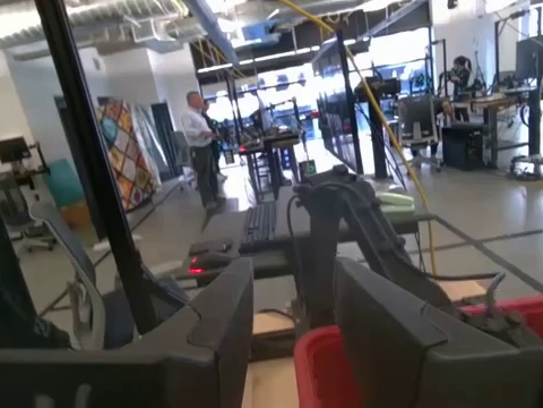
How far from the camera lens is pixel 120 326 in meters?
1.47

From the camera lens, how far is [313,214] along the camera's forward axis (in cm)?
59.0

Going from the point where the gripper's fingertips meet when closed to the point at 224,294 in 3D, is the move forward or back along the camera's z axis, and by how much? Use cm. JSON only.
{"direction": "back", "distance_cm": 3.1}

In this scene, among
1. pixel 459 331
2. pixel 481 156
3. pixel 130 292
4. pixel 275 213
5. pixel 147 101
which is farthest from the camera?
pixel 147 101

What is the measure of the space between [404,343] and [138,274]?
28.53 inches

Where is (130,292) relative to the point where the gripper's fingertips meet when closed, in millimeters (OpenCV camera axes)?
(-291, 159, 618)

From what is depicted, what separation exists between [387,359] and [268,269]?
1.03 m

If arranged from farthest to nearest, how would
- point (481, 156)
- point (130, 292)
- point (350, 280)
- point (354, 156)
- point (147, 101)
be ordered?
point (147, 101) → point (481, 156) → point (354, 156) → point (130, 292) → point (350, 280)

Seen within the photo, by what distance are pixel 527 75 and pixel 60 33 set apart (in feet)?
16.50

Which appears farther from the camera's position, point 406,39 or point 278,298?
point 406,39

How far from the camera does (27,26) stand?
14.610 feet

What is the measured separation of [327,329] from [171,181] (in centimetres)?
598.4

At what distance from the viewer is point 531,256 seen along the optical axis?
2673 mm

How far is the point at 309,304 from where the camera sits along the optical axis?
756 mm

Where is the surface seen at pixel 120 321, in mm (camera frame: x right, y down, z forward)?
(-629, 488, 1504)

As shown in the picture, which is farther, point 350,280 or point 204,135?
point 204,135

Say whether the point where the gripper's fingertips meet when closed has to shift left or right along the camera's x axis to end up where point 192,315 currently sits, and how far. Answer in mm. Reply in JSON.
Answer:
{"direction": "left", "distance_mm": 23}

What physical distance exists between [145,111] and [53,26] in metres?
5.79

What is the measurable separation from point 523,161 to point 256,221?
13.738 feet

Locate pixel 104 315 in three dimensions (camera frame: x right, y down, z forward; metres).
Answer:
(-0.678, 0.453, 1.464)

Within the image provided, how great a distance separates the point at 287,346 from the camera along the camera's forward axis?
79.2 centimetres

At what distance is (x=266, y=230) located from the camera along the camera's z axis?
4.188 ft

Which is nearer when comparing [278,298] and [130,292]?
[130,292]

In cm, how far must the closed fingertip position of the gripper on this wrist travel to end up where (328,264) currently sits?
58.1

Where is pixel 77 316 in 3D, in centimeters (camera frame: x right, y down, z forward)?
(-85.2, 49.5, 157.8)

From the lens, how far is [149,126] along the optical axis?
6.05 metres

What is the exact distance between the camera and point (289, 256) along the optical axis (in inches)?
43.92
